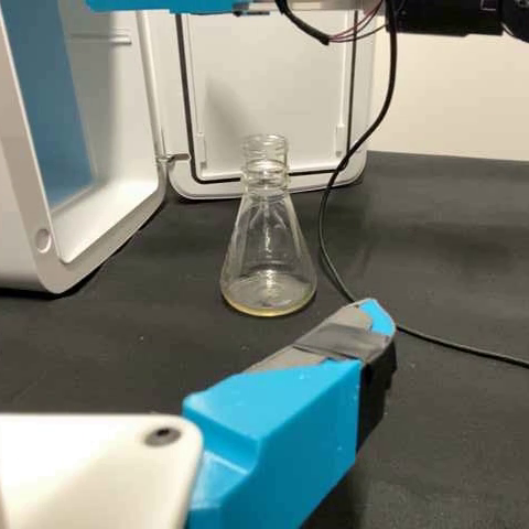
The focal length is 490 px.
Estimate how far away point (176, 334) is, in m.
0.37
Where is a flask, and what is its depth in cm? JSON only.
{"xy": [269, 278], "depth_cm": 37.9}
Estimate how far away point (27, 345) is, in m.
0.35
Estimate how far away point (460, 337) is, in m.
0.37
